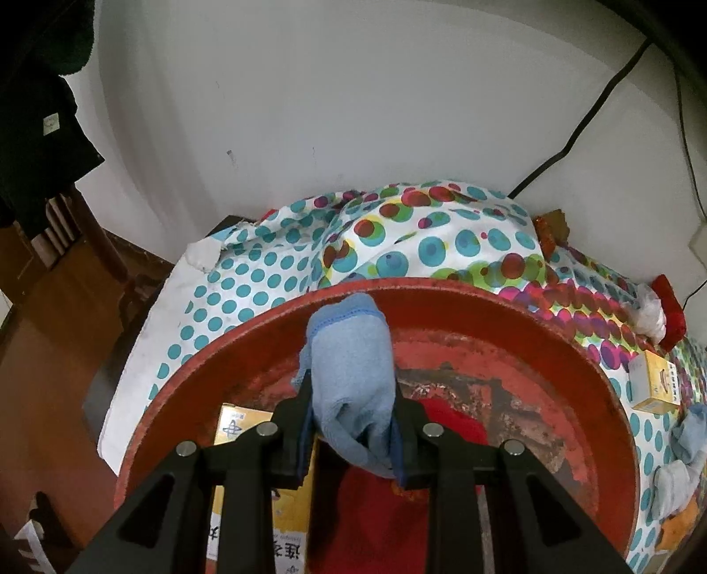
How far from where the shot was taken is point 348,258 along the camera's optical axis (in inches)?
9.23

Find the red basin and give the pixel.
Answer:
[588, 380]

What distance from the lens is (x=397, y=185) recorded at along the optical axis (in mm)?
288

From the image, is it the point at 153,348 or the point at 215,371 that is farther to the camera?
the point at 153,348

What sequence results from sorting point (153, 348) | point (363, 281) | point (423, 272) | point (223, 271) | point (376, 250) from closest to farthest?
1. point (363, 281)
2. point (423, 272)
3. point (376, 250)
4. point (153, 348)
5. point (223, 271)

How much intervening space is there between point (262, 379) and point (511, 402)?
0.16 meters

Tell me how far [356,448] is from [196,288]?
1.325ft

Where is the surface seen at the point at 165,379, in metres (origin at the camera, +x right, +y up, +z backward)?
(-0.252, -0.103, -0.301)

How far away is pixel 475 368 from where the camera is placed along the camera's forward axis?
16.6cm

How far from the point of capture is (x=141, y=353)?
319mm

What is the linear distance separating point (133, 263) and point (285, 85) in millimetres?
1176

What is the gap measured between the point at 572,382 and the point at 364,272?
17.8 cm

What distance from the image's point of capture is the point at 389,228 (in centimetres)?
23.0

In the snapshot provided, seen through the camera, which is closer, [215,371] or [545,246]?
[215,371]

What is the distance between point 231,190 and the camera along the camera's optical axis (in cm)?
46.9

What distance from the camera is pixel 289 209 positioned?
1.202 feet

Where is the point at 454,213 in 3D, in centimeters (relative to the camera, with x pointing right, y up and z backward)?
(9.3, 8.0, -21.7)

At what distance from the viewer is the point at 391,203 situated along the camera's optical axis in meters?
0.24

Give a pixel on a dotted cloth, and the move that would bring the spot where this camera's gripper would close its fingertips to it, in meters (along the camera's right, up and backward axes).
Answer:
[248,283], offset (-0.156, 0.068, -0.269)

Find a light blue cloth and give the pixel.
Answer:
(351,371)
